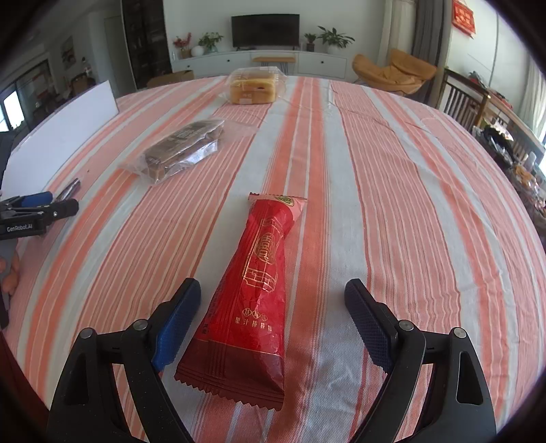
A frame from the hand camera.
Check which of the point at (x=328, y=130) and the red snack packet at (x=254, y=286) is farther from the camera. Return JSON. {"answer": "point at (x=328, y=130)"}
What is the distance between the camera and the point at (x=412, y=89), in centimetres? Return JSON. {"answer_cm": 117.1}
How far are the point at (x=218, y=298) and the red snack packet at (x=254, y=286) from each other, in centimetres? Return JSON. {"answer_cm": 1.7}
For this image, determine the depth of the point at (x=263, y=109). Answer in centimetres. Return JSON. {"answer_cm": 28.6}
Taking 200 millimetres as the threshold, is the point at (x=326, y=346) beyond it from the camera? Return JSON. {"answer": false}
